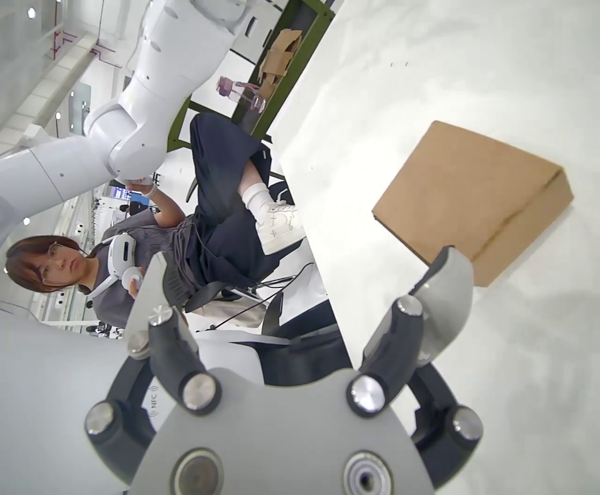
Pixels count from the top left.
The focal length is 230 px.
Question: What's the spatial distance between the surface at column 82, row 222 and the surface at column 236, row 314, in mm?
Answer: 5462 millimetres

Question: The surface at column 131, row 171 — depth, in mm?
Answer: 390 millimetres

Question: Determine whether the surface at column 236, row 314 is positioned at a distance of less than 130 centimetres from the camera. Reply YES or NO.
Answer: YES

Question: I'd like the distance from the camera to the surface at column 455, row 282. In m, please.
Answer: 0.080 metres

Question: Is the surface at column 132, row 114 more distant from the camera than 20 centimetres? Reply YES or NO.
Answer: YES

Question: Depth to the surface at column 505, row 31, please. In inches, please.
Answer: 6.8 inches

